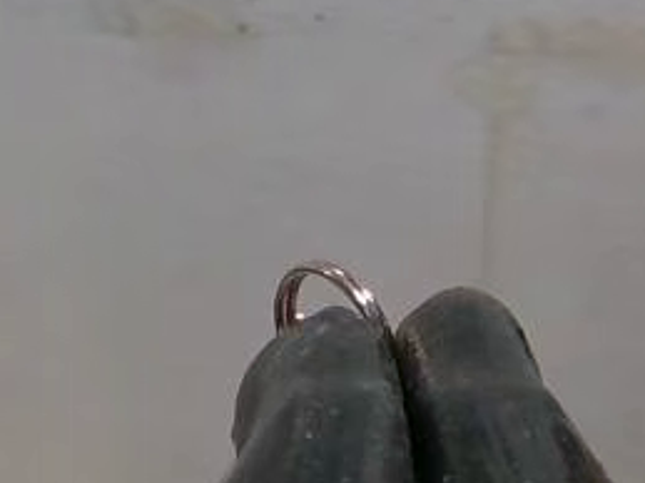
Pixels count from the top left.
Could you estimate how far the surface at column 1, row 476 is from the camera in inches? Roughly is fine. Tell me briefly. Maybe 34 inches.
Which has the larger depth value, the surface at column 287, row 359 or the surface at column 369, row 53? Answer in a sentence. It would be the surface at column 369, row 53.
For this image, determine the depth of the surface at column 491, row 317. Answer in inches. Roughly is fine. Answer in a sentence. The surface at column 491, row 317 sits about 4 inches away.
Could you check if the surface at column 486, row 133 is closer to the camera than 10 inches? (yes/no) No
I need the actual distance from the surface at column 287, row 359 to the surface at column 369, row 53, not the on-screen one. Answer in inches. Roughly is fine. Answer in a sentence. I get 24 inches.
